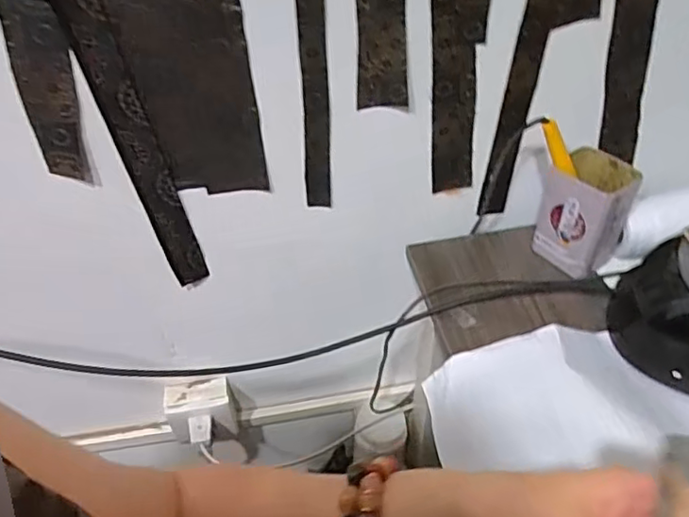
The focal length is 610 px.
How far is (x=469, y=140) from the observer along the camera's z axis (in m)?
0.64

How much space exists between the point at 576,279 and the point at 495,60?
0.25m

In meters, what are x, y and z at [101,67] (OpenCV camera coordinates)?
(-0.209, -0.164, 0.523)

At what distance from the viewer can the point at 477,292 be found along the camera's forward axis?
636mm

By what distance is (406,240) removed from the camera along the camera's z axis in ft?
2.29

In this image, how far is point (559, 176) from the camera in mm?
598

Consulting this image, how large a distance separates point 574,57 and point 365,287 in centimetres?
32.8

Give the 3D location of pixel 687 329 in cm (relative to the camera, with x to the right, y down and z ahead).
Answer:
(30.8, 6.4, 54.6)

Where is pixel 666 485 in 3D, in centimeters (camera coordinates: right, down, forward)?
(15.8, 11.2, 29.8)

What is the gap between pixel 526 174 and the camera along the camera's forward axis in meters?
0.69

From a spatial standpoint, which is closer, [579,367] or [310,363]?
[579,367]

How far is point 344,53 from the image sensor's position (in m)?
0.55

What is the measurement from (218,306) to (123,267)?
0.383ft

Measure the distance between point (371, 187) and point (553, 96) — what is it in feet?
0.68

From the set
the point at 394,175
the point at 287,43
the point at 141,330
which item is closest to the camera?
the point at 287,43

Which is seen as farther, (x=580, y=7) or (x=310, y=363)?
(x=310, y=363)

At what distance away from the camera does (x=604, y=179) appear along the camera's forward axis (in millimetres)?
629

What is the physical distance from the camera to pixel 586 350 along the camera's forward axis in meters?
0.55

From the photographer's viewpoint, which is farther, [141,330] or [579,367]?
[141,330]

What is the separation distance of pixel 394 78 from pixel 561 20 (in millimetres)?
161

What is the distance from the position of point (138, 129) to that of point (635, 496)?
49.3 centimetres

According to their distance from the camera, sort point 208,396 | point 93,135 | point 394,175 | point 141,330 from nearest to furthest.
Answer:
point 93,135
point 394,175
point 141,330
point 208,396

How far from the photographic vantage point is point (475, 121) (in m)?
0.62
